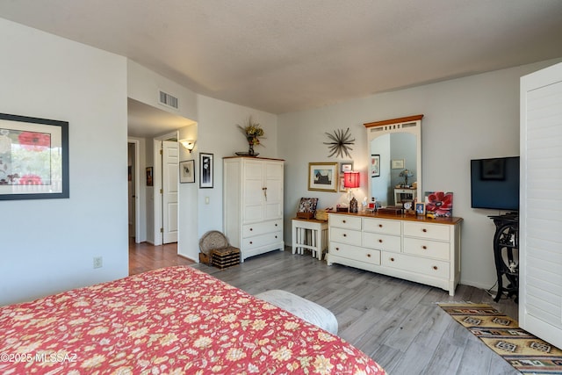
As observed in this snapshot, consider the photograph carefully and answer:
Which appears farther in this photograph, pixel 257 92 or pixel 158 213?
pixel 158 213

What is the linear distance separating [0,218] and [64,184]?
0.49 metres

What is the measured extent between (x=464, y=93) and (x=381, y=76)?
3.43 ft

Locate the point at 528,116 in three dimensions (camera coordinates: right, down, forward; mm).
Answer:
(1963, -565, 2098)

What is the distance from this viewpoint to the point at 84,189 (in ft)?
8.43

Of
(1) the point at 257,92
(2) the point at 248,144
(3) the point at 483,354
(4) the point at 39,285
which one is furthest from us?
(2) the point at 248,144

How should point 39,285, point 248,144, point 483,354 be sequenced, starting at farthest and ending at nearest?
point 248,144, point 39,285, point 483,354

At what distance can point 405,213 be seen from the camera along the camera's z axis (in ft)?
11.8

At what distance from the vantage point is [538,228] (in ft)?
6.71

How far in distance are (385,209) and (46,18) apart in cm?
404

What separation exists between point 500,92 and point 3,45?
15.8ft

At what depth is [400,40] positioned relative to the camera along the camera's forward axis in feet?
7.89

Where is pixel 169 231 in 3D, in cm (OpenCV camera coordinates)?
(-224, 89, 533)

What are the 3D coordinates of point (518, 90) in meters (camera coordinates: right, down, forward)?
(2.62, -1.07, 2.91)

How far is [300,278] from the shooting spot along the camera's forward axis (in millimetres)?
3441

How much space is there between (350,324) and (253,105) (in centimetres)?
365

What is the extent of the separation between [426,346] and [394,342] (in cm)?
23

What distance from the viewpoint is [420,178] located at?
3.56 metres

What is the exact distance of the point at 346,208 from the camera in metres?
3.97

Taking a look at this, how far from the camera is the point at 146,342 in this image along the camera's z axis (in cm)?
104

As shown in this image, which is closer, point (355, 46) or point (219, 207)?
point (355, 46)

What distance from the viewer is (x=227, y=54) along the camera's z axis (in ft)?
8.76
